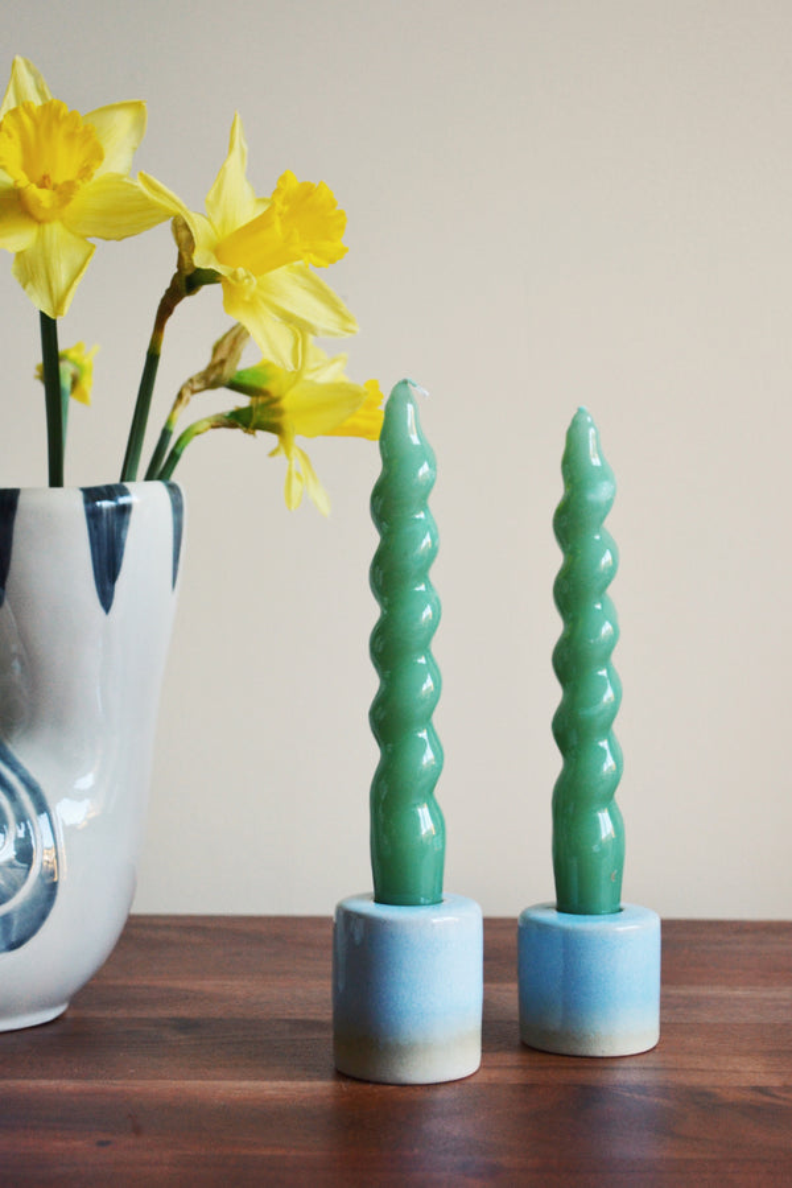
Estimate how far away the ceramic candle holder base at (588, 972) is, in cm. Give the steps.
Endpoints: (588, 916), (588, 1057)
Real span: about 6.3 cm
Span in the image = 1057 - 916 = 141 px
Focal length: about 1150 px
Depth = focal length * real span / span in the image = 1150 * 6.3 / 141 = 51.4 cm
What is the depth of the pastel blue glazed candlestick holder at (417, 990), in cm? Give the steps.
Endpoints: (407, 906), (407, 1084)
Real span: about 7.3 cm
Span in the image = 1084 - 906 = 178 px
Depth = focal length * real span / span in the image = 1150 * 7.3 / 178 = 47.2 cm
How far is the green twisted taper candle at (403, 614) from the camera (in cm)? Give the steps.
Endpoints: (406, 382), (406, 908)
Real span: about 22.6 cm
Span in the image = 908 - 382 = 526 px
Depth = focal length * real span / span in the image = 1150 * 22.6 / 526 = 49.4 cm
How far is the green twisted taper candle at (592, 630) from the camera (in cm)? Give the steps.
Endpoints: (588, 413), (588, 914)
Real span: about 23.1 cm
Span in the image = 914 - 413 = 501 px
Depth = focal length * real span / span in the image = 1150 * 23.1 / 501 = 53.0 cm
